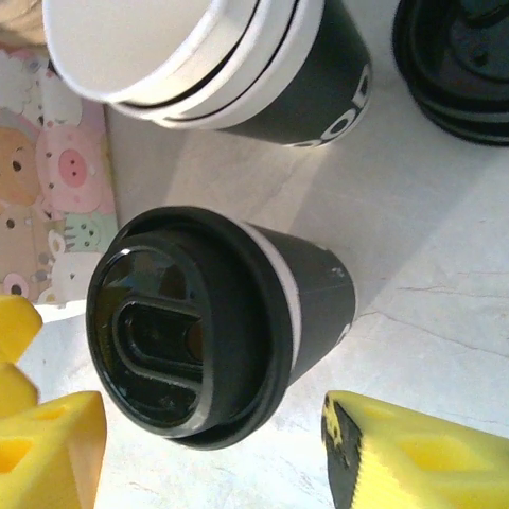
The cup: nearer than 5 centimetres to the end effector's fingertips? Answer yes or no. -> Yes
